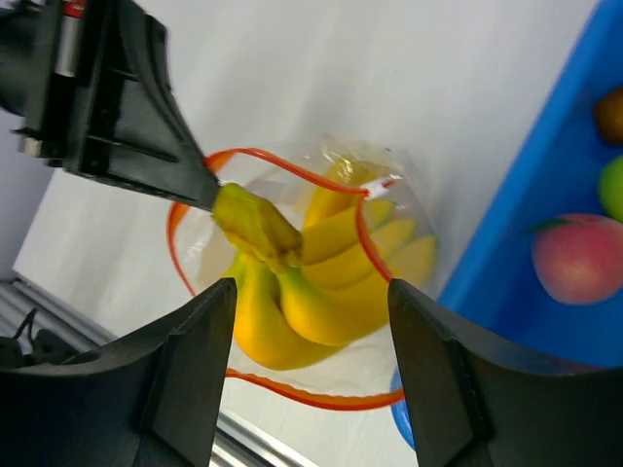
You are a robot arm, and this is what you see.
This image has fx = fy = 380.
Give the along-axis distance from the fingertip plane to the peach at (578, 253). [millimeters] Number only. 96
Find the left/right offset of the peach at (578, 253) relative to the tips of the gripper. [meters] right: 0.206
